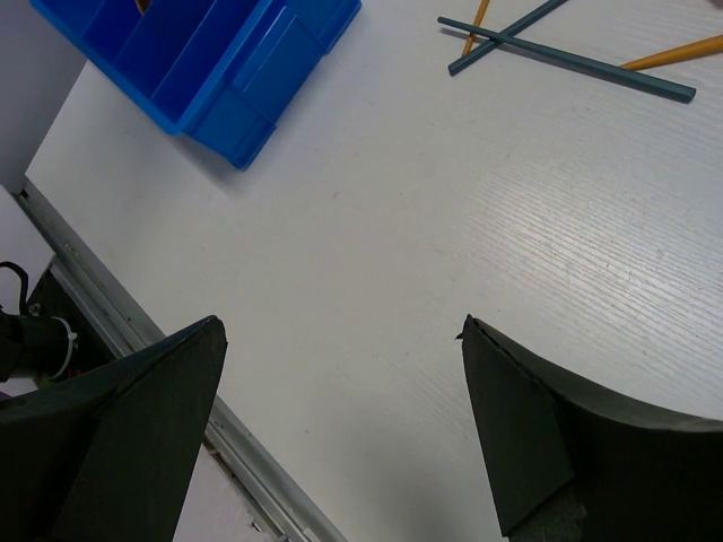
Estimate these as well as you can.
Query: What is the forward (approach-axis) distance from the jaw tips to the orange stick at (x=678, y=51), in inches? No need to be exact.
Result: 8 inches.
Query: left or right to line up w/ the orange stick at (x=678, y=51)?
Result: Right.
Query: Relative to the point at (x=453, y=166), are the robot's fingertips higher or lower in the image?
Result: Lower.
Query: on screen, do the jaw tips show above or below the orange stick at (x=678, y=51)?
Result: Below.
